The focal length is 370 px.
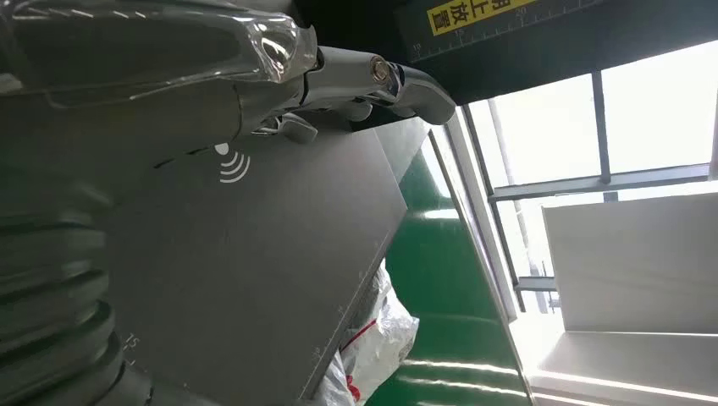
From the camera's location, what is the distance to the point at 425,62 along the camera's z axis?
0.307m

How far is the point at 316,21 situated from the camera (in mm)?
330
